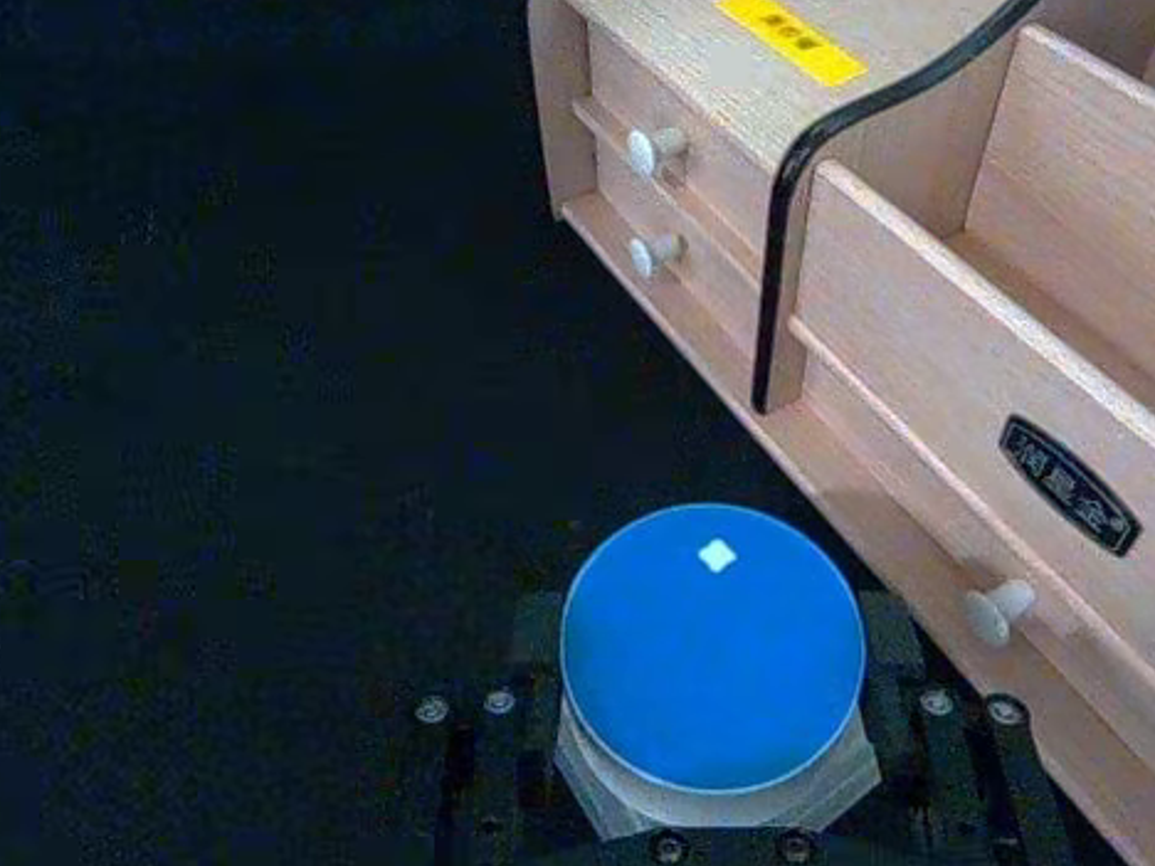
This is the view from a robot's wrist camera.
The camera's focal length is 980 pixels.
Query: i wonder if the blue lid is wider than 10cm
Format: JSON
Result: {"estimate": false}
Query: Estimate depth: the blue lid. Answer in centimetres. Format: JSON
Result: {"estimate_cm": 15.3}
